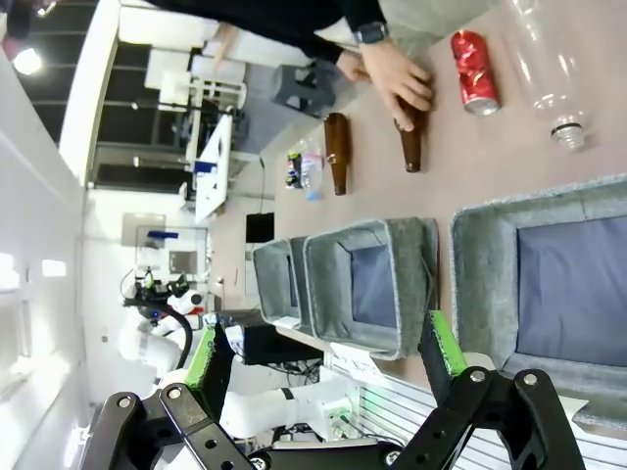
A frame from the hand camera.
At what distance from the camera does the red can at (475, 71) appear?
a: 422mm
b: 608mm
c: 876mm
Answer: a: 422mm
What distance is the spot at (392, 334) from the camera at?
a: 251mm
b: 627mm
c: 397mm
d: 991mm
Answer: b: 627mm
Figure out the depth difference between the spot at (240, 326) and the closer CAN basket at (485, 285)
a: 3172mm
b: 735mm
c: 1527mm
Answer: c: 1527mm
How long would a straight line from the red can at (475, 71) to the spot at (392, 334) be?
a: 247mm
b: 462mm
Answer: b: 462mm
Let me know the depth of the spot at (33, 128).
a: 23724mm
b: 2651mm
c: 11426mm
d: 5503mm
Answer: b: 2651mm
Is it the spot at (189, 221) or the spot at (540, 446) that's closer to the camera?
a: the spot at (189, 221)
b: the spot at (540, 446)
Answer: b: the spot at (540, 446)
